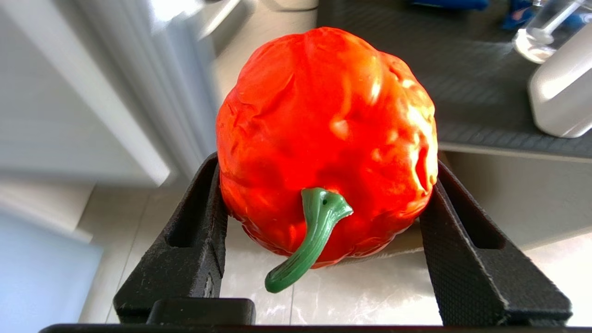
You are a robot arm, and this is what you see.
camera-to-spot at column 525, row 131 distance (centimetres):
39.9
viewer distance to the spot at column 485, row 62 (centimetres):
45.3
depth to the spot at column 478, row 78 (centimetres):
43.7
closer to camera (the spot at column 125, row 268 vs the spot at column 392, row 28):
spot at column 392, row 28
